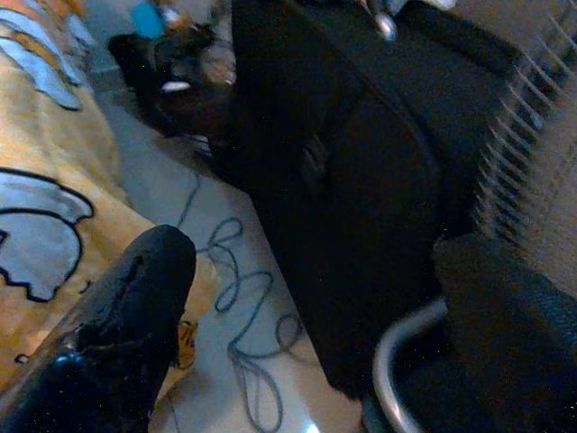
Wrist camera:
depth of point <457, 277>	9.2 cm
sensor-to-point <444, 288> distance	9.8 cm
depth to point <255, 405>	72.9 cm
